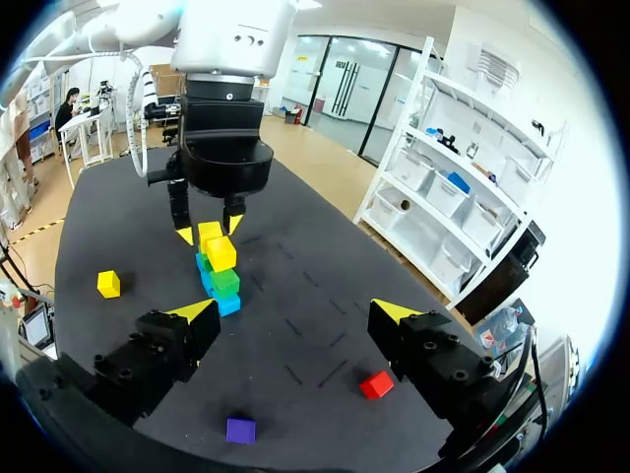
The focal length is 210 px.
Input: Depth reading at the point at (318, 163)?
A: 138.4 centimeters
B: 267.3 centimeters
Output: B
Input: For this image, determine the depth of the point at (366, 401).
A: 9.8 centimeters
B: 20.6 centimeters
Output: B
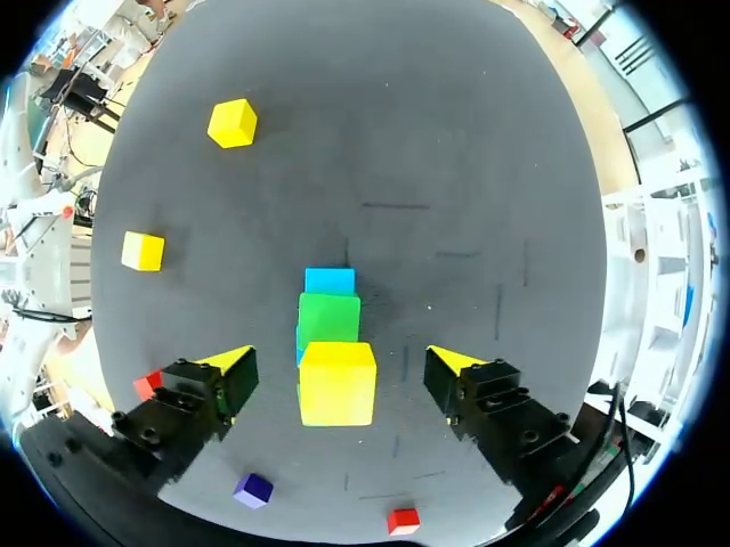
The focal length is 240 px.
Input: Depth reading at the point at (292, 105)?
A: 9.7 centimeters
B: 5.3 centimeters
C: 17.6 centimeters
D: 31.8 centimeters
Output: C
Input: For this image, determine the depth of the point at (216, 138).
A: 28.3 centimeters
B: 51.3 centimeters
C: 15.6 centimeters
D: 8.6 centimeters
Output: C
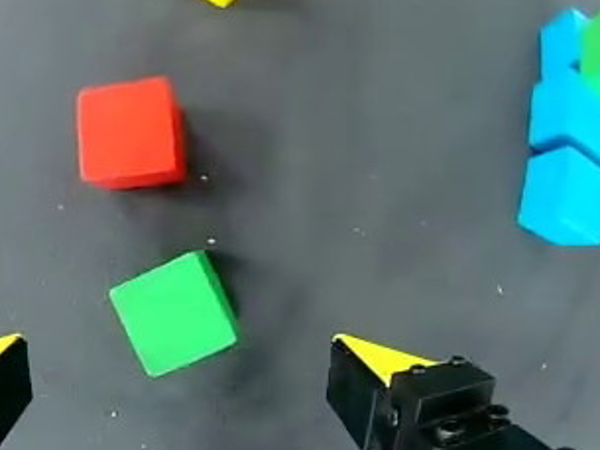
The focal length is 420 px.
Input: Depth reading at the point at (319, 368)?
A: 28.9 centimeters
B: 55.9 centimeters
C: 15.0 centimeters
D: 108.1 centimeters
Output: C
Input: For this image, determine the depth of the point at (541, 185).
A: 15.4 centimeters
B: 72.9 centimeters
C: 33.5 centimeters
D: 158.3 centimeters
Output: A
